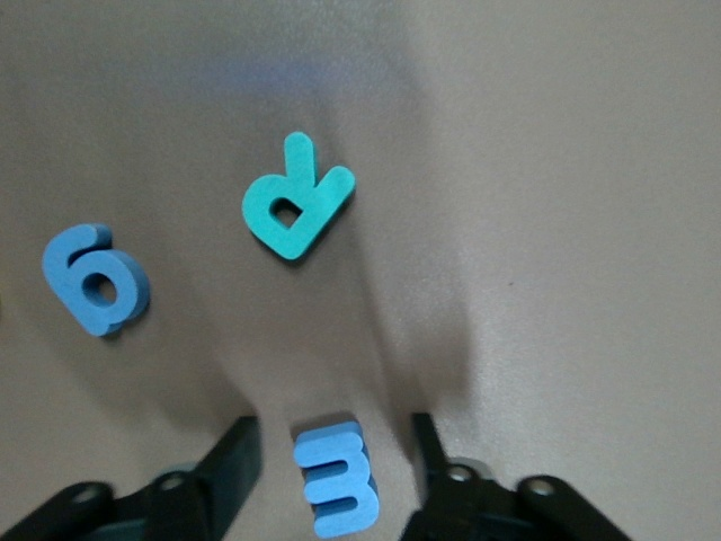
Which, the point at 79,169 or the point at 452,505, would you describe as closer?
the point at 452,505

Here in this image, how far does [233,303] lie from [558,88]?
0.13m

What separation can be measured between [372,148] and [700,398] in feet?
0.48

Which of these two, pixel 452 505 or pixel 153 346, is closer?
pixel 452 505

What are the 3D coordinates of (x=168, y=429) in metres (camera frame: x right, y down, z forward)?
(-0.067, 0.055, 0.150)

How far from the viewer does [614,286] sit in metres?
0.15

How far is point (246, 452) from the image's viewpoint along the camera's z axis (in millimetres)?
142

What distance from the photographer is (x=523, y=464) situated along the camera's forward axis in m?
0.15

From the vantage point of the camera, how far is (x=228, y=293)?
0.14m

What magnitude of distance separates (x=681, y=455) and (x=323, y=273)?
5.69 inches

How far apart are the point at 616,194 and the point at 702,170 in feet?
0.10

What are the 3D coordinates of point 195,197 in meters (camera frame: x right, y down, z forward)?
(-0.054, -0.024, 0.141)

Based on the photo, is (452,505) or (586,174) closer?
(452,505)

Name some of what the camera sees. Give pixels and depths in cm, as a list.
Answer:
- small blue letter [335,476]: 14.7 cm

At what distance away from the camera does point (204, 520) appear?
0.09 metres

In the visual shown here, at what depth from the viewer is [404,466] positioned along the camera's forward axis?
154 mm

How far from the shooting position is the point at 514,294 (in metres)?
0.15

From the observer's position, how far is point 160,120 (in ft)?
0.45
